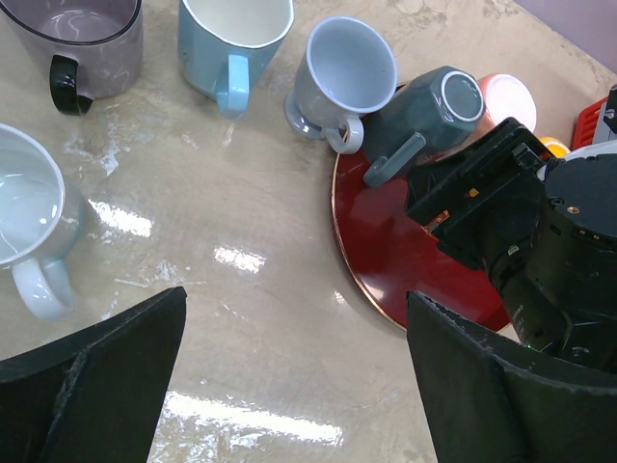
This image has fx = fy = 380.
**Tell me how far into the scene the surface at (317,29) sits, measured from the camera.
A: 19 in
B: 5 in
C: 7 in
D: 12 in**
D

**Give me the depth of the surface at (330,162).
A: 8 in
B: 16 in**
B

**Who's farther from the camera here, the surface at (32,239) or the surface at (171,169)?
A: the surface at (32,239)
B: the surface at (171,169)**
B

